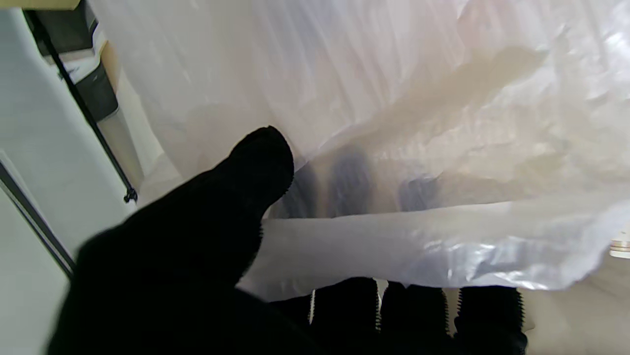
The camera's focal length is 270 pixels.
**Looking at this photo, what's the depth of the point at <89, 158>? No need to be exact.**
approximately 36 inches

